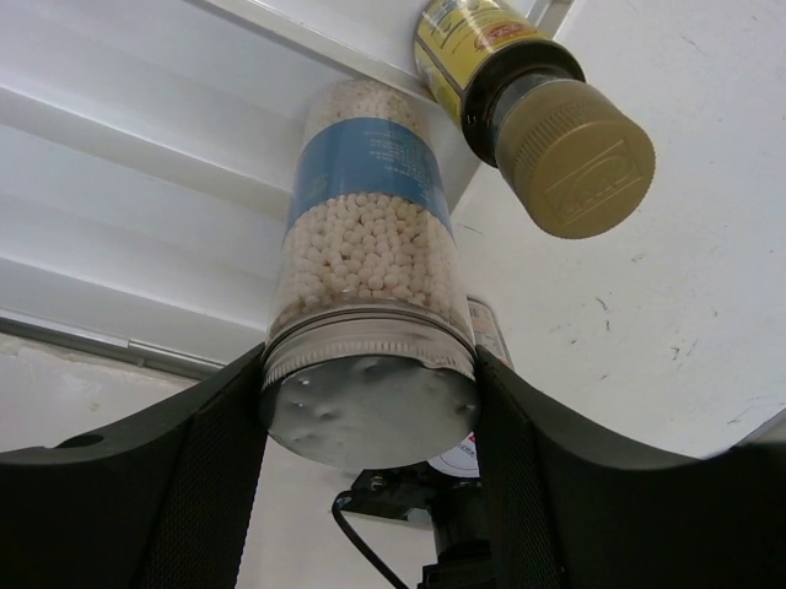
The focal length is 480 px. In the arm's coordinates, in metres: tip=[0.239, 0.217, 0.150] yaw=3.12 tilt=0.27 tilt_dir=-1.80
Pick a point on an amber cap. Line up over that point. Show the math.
Amber cap: at (577, 162)
Where the gripper would land: (373, 355)
Offset right in the image ~ 0.043 m
Offset up in the image ~ 0.068 m
Image right, in the arm's axes = (cos(yaw), sin(yaw)) = (cos(3.12), sin(3.12)) = (-1.000, 0.022)
Image up, in the arm's axes = (-sin(yaw), cos(yaw)) = (-0.022, -1.000)
Move = offset right * image right + offset up * image up = 0.043 * (-1.000, 0.022) + 0.068 * (-0.022, -1.000) = (-0.044, -0.067) m
Target = tip + move = (0.239, 0.217) + (-0.044, -0.067) = (0.195, 0.150) m
Length of the move = sqrt((-0.044)**2 + (-0.067)**2) = 0.080 m
Lined up already (within 0.02 m)? 0.080 >= 0.02, so no
